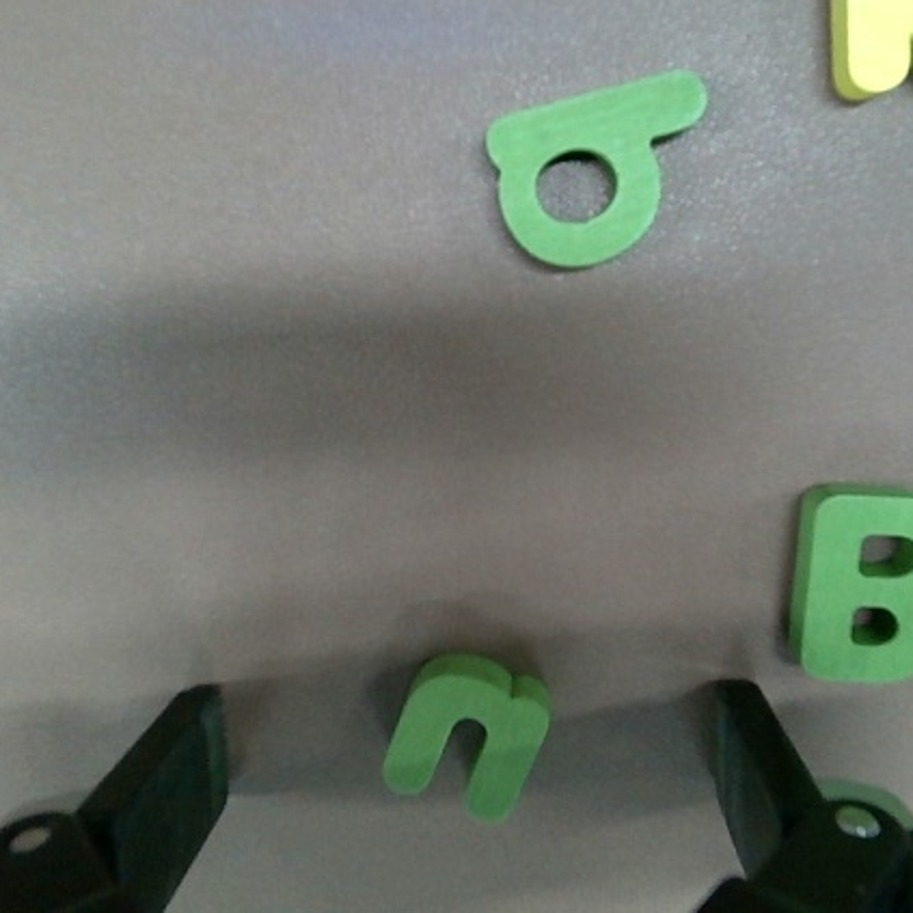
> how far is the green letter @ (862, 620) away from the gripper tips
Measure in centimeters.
Something like 7.5 cm.
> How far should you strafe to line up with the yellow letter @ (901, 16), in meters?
My estimate is 0.064 m to the right.
